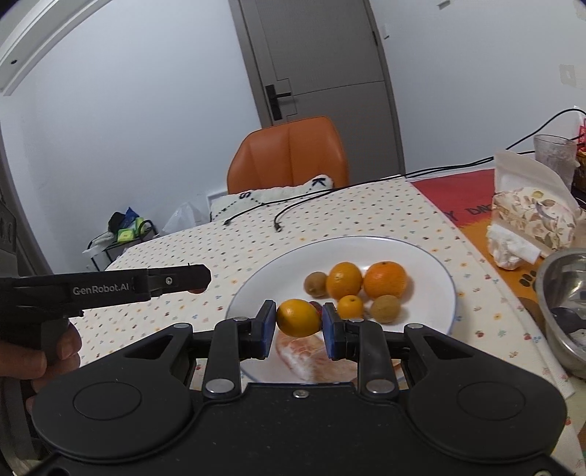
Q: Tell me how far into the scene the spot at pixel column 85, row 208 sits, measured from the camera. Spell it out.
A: One hundred seventy-nine centimetres.
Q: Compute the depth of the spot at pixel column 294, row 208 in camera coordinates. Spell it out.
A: Fifty-six centimetres.
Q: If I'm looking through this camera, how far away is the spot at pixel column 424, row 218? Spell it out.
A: Thirty-nine centimetres.
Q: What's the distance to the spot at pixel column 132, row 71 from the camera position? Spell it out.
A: One hundred thirty-seven centimetres.
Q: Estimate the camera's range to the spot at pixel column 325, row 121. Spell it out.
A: Eighty-eight centimetres.
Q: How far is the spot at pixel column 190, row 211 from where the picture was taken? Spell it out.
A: One hundred sixty-six centimetres.
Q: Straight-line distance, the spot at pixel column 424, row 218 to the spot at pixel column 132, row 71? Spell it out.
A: Two hundred five centimetres.
